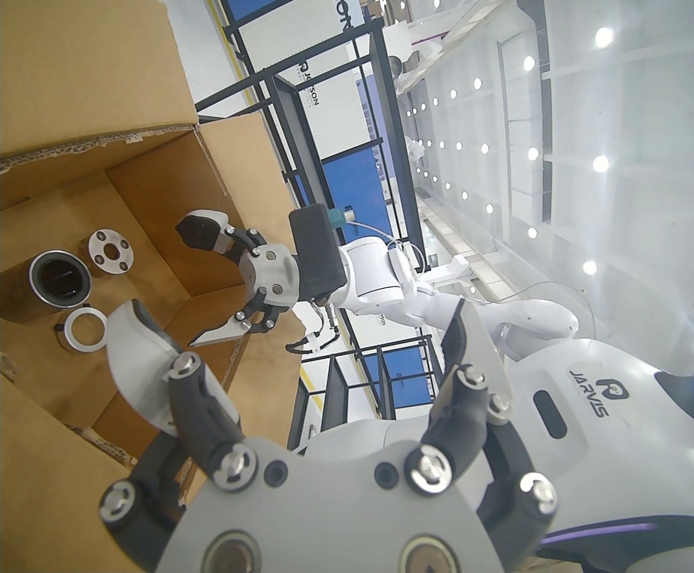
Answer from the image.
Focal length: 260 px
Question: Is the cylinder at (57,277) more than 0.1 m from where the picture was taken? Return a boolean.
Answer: True

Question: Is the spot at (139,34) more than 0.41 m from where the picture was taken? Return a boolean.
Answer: False

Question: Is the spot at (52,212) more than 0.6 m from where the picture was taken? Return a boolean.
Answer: False

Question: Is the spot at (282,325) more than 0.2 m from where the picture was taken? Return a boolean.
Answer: True

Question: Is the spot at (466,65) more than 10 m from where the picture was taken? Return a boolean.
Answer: False

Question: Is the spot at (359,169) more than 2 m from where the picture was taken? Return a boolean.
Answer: True

